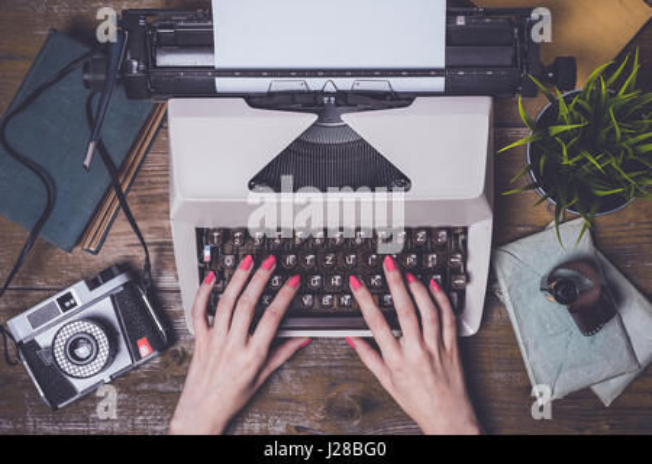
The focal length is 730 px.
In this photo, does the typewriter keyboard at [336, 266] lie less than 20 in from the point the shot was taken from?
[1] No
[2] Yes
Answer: 1
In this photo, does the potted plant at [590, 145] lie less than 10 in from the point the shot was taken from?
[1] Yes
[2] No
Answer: 2
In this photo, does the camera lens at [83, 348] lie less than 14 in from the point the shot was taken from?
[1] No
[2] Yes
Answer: 1
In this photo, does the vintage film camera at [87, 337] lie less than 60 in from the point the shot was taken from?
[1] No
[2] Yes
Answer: 2
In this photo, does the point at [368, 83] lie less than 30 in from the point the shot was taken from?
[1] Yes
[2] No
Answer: 1
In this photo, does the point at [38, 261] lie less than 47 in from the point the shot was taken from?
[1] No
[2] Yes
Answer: 2
